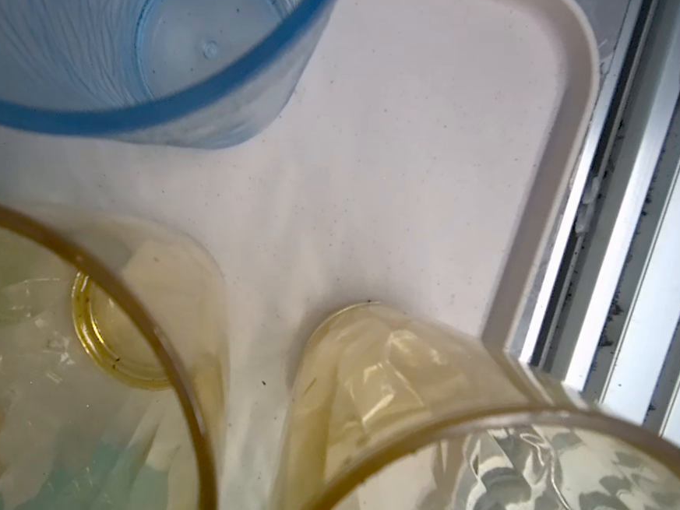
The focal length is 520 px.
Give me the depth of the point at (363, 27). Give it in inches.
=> approx. 8.0 inches
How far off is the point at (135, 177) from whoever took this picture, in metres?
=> approx. 0.199 metres
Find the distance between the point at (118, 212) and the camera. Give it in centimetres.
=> approx. 19.9 centimetres
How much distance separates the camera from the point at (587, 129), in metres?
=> approx. 0.219 metres
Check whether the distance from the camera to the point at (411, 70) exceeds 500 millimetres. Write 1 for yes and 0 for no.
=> 0
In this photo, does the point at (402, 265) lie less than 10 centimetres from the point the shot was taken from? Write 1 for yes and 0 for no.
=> 0
